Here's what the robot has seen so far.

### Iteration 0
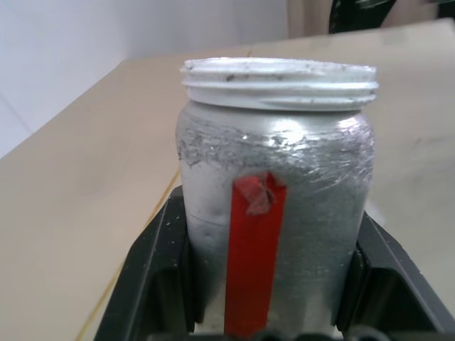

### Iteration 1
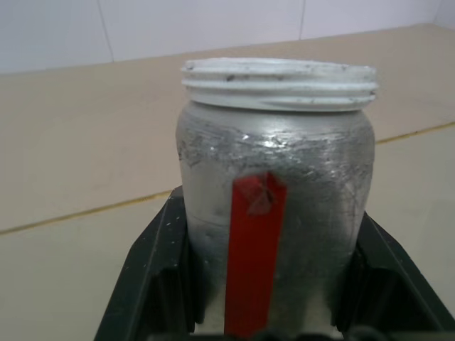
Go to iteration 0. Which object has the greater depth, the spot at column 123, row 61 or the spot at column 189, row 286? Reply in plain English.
The spot at column 123, row 61, I'd say.
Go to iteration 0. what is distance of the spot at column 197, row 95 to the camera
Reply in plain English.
The spot at column 197, row 95 sits about 6.0 centimeters away.
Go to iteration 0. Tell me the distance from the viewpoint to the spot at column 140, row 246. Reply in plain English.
Roughly 6.2 centimeters.
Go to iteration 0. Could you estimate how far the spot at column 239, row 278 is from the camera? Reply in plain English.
It's roughly 5.9 centimeters from the lens.
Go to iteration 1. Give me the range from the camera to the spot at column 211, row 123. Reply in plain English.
I'd estimate 5.8 centimeters.
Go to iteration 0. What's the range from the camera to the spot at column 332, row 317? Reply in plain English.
The depth is 6.7 centimeters.
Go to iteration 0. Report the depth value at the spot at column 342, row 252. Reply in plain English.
About 6.0 centimeters from the camera.
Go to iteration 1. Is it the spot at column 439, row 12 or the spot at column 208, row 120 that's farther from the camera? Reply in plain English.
the spot at column 439, row 12
